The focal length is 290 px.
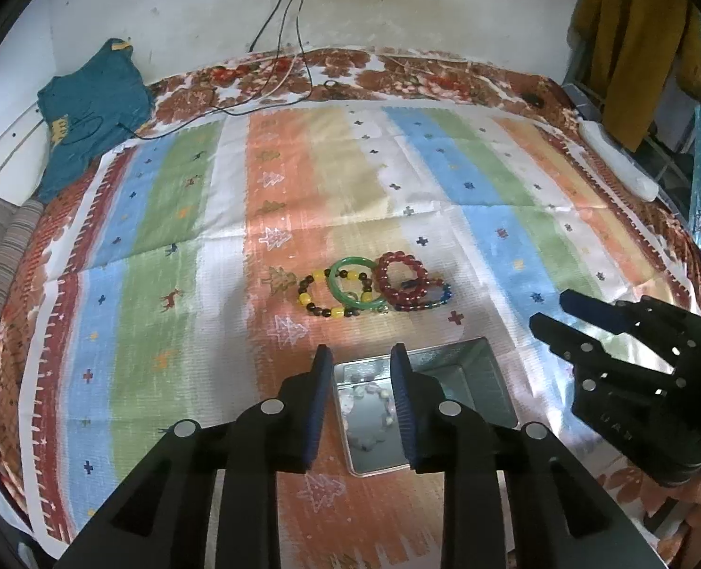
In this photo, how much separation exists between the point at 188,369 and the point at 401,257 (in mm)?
283

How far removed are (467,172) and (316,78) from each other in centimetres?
53.3

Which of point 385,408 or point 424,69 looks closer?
point 385,408

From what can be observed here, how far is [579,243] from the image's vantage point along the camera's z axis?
1.365ft

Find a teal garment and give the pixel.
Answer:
[90, 109]

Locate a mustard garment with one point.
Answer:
(638,43)

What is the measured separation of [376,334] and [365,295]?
0.048 m

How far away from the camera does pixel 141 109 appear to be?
0.552 meters

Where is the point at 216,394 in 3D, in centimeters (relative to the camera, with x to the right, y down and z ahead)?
(-13.3, 10.8, 24.8)

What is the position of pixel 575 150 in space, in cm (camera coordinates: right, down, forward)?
(74.3, -44.9, 66.6)

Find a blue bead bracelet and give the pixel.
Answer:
[445, 296]

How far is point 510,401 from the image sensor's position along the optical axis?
201 millimetres

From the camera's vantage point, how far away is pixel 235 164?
1.489 ft

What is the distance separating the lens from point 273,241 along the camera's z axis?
0.365 metres

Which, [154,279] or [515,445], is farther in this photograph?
[154,279]

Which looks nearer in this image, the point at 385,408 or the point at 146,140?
the point at 385,408

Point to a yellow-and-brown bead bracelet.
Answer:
(317, 297)

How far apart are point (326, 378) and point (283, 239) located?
0.969 feet

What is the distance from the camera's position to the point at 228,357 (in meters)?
0.272

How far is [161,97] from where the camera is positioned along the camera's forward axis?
0.604m

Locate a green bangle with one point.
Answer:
(355, 283)

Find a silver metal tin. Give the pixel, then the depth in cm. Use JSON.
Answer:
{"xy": [492, 387], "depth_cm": 22.5}

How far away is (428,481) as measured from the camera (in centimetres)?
21.2
